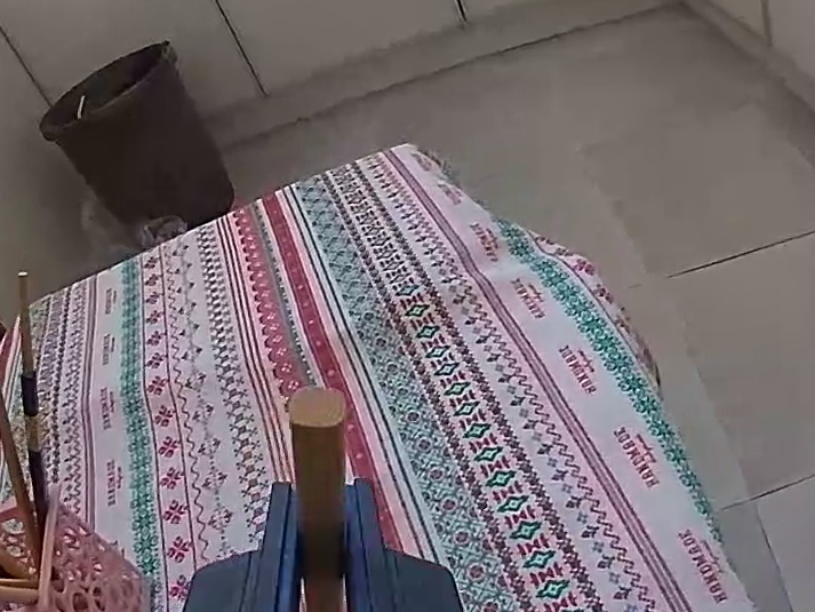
Horizontal move in the image needed to bring the pink basket at x=96, y=591 to the cloth at x=521, y=453: right.
The dark brown bin at x=128, y=127, when compared with the cloth at x=521, y=453 in the photo, sits on the left.
toward the dark brown bin at x=128, y=127, the camera-relative depth direction for the cloth at x=521, y=453: farther
the pink basket at x=96, y=591 is the destination; in depth from the camera, the dark brown bin at x=128, y=127 goes closer
